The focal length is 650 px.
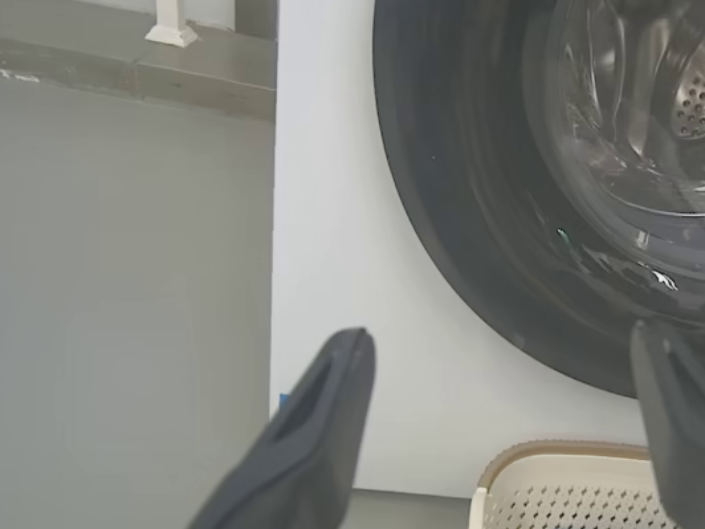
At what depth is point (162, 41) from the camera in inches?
48.89

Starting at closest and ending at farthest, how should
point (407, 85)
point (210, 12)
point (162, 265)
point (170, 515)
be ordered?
1. point (407, 85)
2. point (170, 515)
3. point (162, 265)
4. point (210, 12)

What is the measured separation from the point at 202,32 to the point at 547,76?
1.003 m

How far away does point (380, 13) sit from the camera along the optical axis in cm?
34.2

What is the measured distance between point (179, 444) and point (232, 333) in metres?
0.150

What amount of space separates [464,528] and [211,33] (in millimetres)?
983

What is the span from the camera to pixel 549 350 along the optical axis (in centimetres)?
44.8

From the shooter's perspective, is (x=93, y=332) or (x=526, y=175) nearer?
(x=526, y=175)

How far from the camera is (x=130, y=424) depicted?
690 mm

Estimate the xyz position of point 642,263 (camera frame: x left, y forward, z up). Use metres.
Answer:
(-0.203, 0.437, -0.001)

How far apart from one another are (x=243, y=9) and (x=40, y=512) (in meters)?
0.884

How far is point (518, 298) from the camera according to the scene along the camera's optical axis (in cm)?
42.8

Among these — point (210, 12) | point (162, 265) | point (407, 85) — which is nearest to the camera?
point (407, 85)

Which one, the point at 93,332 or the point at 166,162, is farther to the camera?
the point at 166,162

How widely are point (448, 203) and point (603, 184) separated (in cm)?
12.6

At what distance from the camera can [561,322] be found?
17.12 inches

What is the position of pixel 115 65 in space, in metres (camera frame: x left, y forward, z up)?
(0.388, 1.208, 0.336)

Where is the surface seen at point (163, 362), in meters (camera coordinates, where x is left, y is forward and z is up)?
(0.187, 0.753, -0.100)

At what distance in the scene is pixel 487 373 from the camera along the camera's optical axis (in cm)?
51.3

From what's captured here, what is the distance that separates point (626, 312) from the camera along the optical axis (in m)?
0.428

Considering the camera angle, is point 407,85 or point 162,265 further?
point 162,265

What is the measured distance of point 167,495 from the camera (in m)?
0.630

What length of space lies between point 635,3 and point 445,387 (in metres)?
0.319
